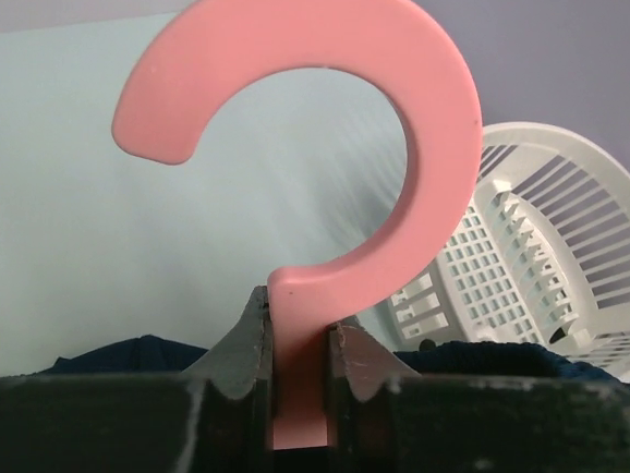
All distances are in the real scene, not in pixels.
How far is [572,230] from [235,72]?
0.75 m

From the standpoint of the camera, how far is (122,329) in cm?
45.1

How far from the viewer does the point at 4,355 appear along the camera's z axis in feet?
1.33

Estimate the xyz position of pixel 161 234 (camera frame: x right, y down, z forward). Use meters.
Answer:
(-0.184, -0.002, 0.509)

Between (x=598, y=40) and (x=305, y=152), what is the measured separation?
429 millimetres

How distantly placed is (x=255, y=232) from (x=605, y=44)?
0.54 m

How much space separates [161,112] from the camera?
80mm

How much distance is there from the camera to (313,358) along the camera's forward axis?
0.09m

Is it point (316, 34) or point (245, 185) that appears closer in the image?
point (316, 34)

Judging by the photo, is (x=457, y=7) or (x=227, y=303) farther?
(x=457, y=7)

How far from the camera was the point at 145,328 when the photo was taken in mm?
460

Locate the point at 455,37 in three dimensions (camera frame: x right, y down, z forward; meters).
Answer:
(0.247, -0.351, 0.761)

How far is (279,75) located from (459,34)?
33.3cm

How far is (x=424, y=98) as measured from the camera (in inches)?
3.28

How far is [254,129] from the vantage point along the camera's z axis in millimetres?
619

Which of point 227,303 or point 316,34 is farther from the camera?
point 227,303

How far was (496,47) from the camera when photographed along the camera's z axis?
2.320ft

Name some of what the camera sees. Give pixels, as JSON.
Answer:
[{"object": "pink hanger", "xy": [439, 118]}]
